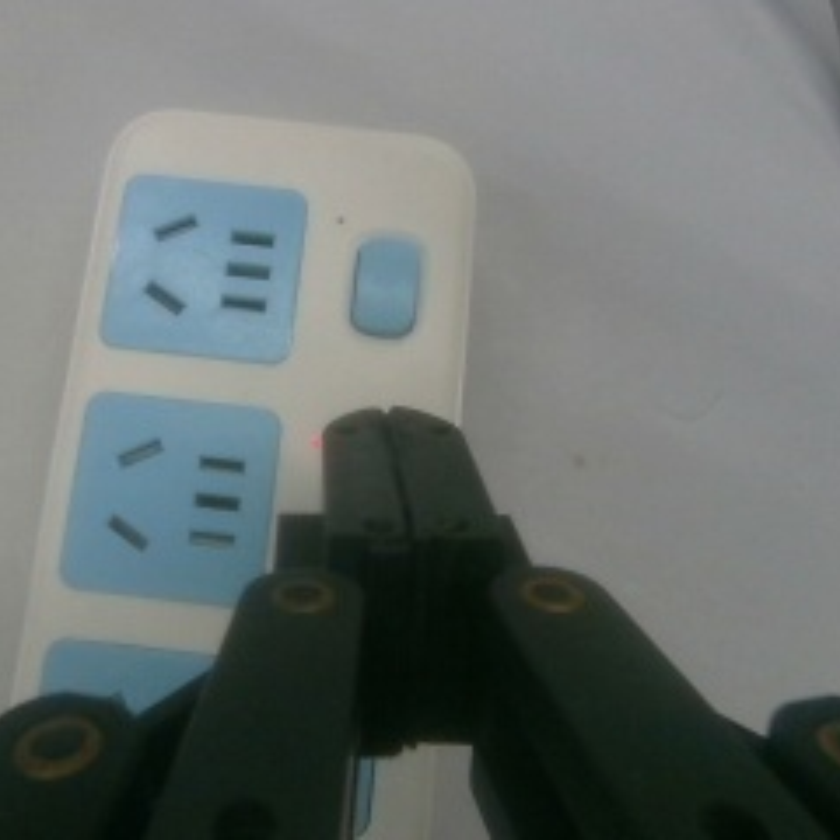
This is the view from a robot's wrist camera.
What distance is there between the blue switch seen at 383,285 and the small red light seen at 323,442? 4.8 centimetres
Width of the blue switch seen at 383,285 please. 1.1 centimetres
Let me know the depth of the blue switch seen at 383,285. 13.8 centimetres
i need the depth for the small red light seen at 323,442 10.0 centimetres
